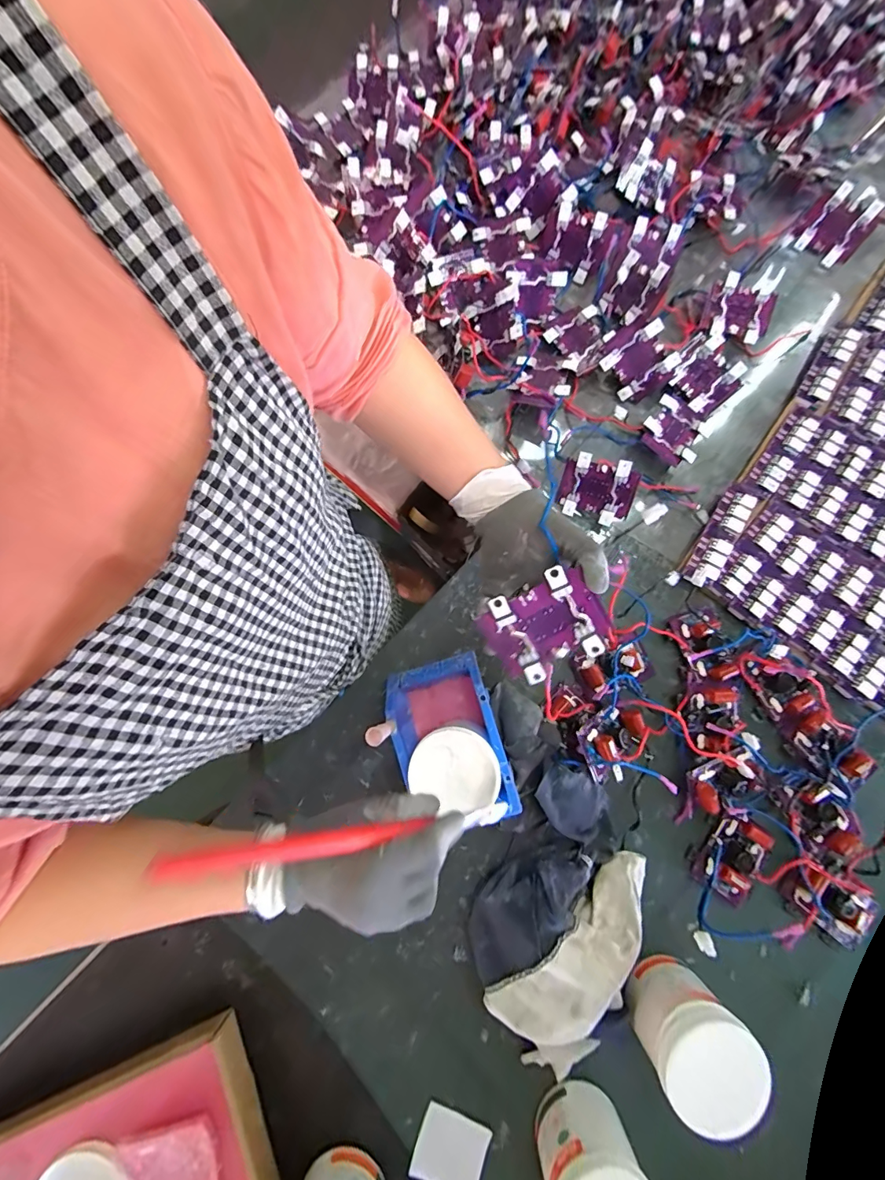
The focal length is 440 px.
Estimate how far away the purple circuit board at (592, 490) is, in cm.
60.0
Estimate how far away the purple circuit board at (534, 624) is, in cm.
37.1
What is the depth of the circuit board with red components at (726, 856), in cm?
52.3
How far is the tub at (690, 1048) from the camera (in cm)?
44.9
